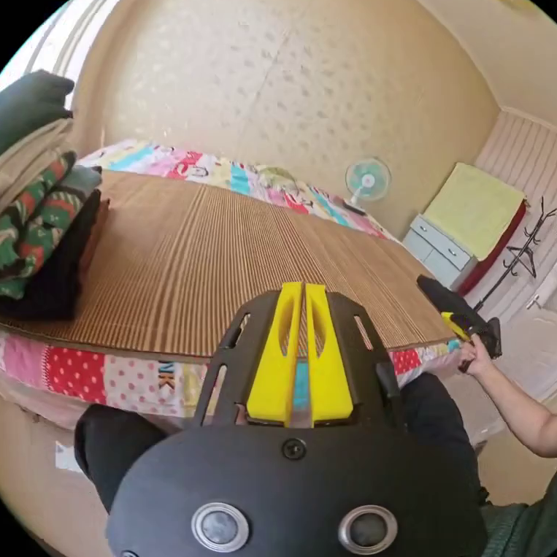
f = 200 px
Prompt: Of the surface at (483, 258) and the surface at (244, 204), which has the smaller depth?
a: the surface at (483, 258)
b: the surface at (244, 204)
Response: b

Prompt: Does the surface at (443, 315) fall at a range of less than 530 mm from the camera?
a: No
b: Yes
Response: a

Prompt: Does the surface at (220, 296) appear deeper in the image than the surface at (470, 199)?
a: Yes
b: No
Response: b

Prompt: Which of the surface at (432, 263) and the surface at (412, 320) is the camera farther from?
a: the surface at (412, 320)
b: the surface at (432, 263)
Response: b

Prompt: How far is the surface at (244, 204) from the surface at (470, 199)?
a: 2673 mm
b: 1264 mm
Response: a

